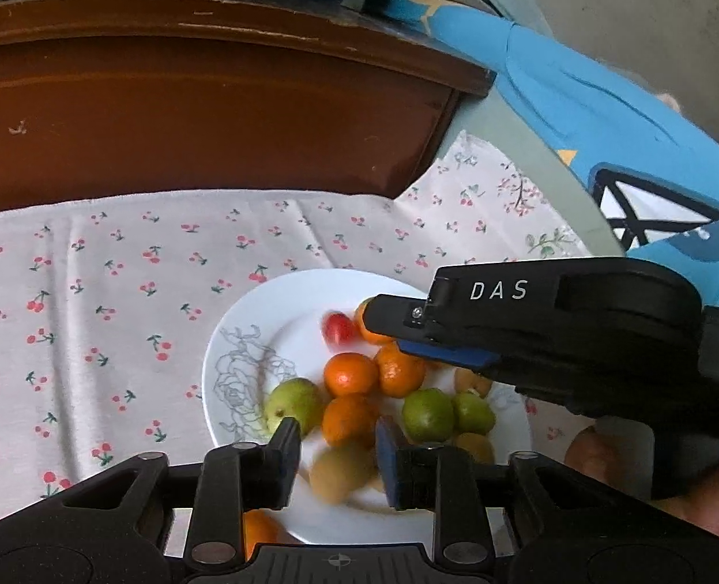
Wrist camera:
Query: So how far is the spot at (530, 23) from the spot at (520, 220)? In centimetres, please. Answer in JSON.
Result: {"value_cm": 26.3}
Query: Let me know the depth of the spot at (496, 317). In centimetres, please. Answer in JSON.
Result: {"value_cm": 11.6}
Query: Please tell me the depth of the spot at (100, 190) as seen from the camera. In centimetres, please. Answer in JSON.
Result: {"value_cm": 29.0}
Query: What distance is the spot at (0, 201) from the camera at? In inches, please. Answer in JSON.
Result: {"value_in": 9.5}
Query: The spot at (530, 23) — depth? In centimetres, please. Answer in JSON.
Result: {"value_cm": 39.9}
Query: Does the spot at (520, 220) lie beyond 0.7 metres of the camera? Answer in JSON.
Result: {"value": false}
